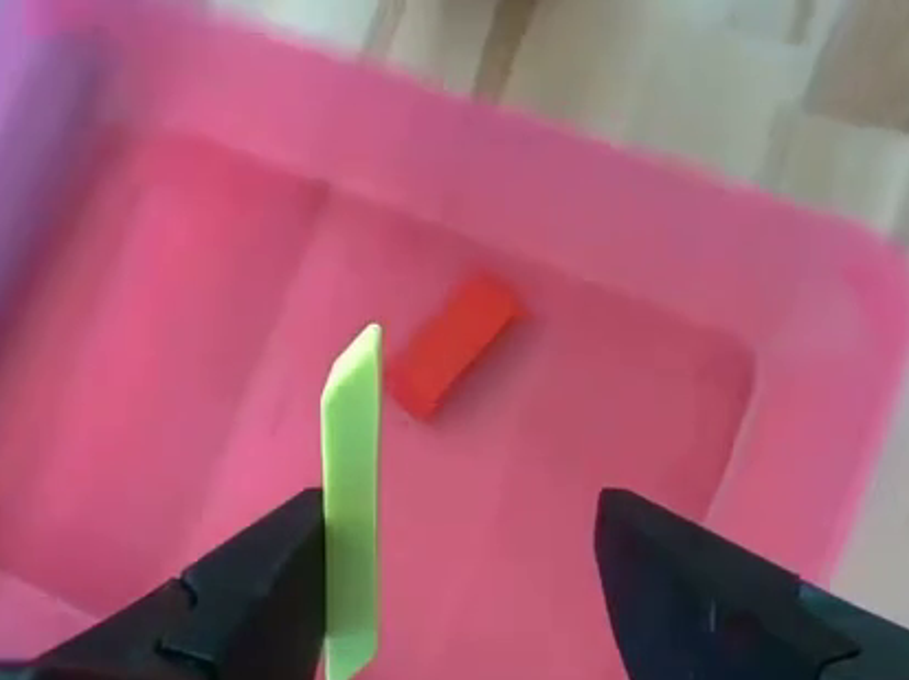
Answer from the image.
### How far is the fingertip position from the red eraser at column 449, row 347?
12 cm.

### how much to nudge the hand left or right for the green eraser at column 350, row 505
2 cm to the left.

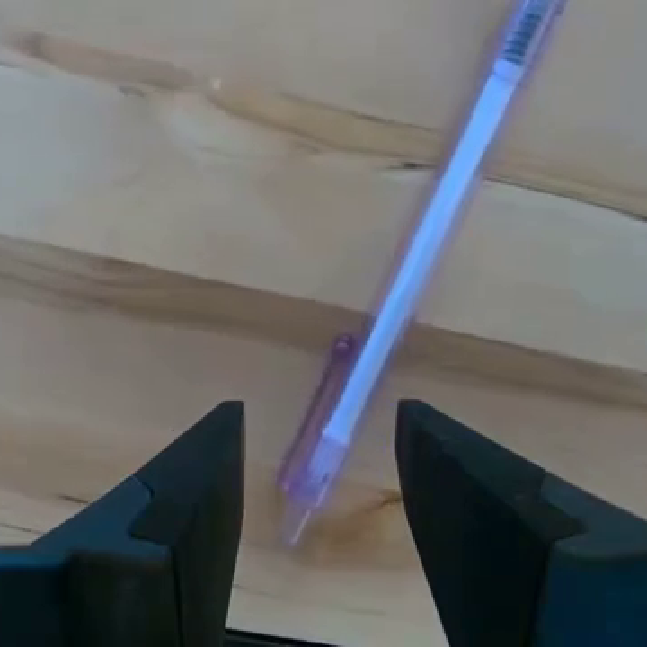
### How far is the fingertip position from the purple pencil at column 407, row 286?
5 cm.

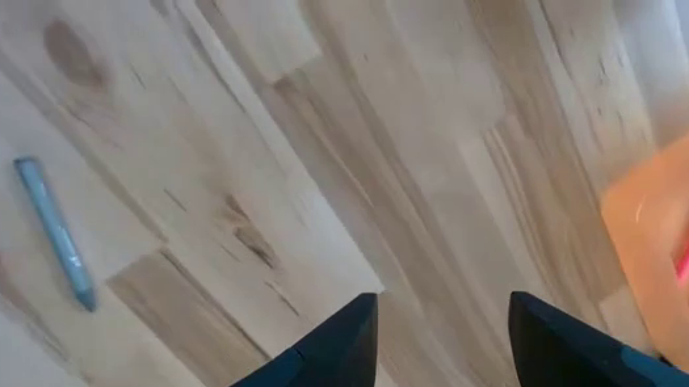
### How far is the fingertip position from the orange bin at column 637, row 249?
25 cm.

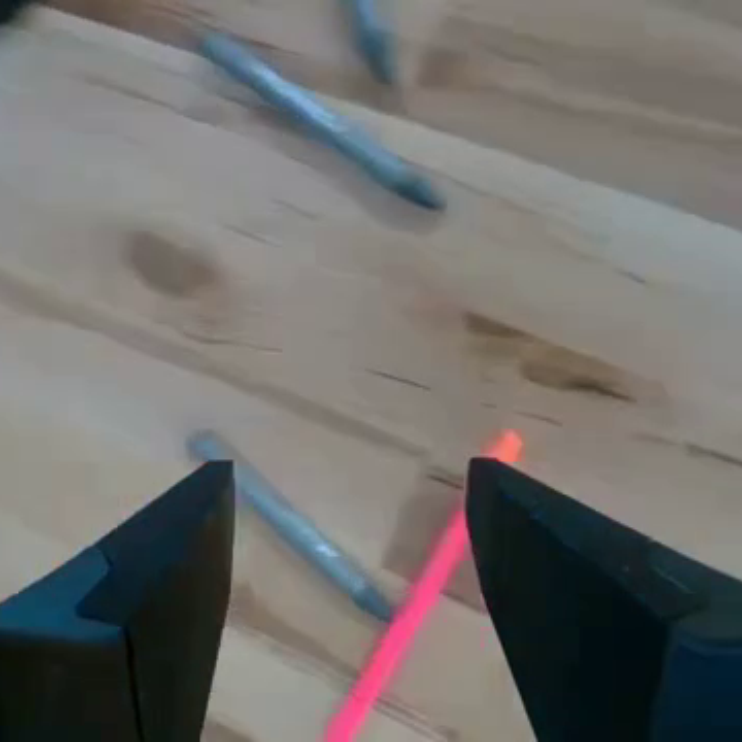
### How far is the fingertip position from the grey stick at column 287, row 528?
12 cm.

